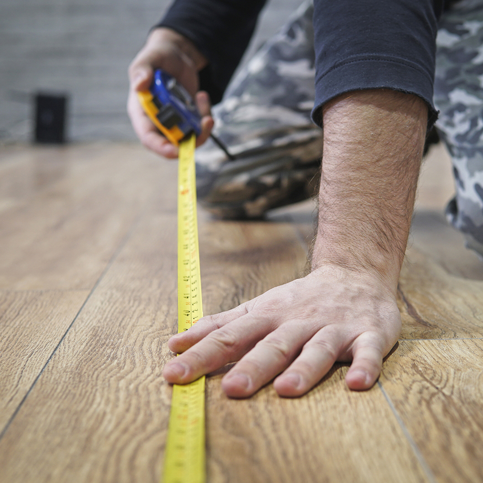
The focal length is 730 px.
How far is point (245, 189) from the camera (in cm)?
84.4
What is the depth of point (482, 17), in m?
0.678
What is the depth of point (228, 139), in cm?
84.4
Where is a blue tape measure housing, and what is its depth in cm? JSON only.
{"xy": [174, 104], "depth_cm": 67.5}
